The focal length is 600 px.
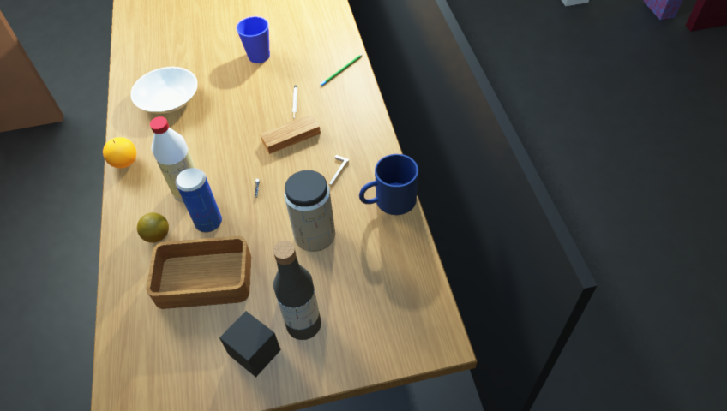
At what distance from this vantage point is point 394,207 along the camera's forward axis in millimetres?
1128

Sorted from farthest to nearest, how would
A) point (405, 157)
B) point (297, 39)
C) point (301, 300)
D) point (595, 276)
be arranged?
point (595, 276) → point (297, 39) → point (405, 157) → point (301, 300)

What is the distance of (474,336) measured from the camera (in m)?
1.470

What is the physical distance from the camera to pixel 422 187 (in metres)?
1.729

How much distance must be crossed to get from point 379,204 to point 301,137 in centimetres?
24.6

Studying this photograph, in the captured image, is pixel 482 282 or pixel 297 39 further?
pixel 297 39

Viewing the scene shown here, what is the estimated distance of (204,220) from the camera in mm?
1106

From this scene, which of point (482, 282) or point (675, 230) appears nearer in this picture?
point (482, 282)

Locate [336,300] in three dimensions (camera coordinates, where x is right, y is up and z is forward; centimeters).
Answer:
(-4.7, -16.5, 104.2)

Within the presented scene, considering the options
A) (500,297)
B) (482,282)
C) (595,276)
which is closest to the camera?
(500,297)

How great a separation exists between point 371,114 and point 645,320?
3.241 feet

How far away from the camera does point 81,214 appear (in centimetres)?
196.8

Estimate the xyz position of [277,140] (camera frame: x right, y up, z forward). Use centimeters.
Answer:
(-18.0, 13.5, 124.8)

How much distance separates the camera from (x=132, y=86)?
140.4 centimetres

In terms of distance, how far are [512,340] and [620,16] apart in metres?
1.853

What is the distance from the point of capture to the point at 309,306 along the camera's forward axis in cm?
92.4

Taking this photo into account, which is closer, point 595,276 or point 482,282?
point 482,282

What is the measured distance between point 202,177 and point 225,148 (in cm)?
23.6

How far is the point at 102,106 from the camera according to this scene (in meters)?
2.282

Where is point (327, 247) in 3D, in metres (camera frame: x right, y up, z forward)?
(-0.067, -0.076, 1.100)

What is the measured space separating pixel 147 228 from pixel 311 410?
0.719 metres

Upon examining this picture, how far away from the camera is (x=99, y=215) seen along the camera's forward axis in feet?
6.441

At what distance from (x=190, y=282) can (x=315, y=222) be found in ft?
0.841
